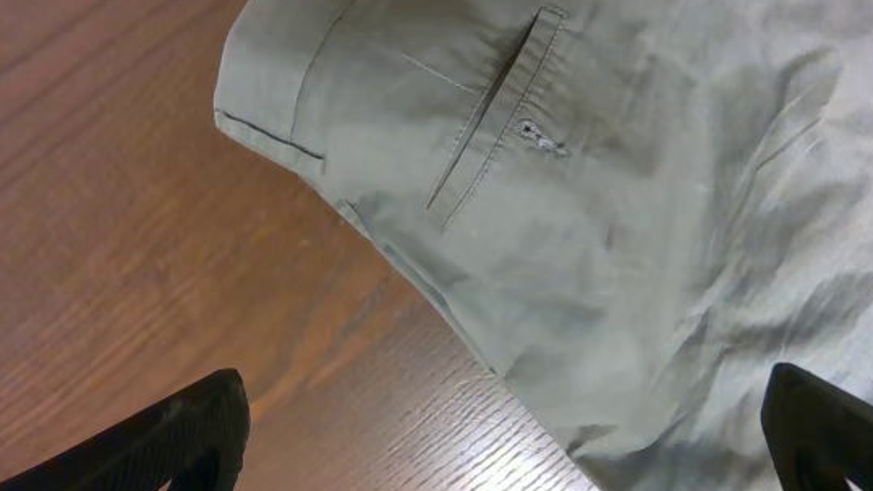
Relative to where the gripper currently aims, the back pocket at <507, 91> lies 0.2 centimeters right and 2.9 centimeters up.
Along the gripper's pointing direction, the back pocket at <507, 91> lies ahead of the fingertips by 14.7 centimeters.
